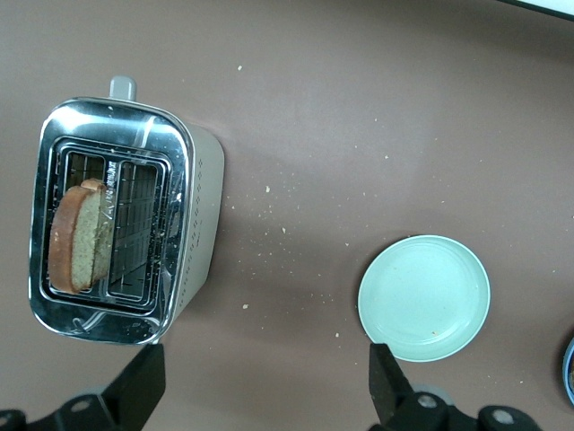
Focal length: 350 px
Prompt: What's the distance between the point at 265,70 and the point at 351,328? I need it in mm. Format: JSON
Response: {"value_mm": 410}

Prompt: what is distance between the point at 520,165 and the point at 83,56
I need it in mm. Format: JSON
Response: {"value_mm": 659}

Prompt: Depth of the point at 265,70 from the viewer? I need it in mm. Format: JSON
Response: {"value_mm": 497}

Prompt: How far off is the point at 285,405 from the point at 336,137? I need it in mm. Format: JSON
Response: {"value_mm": 435}

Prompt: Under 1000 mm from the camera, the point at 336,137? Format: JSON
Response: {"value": true}

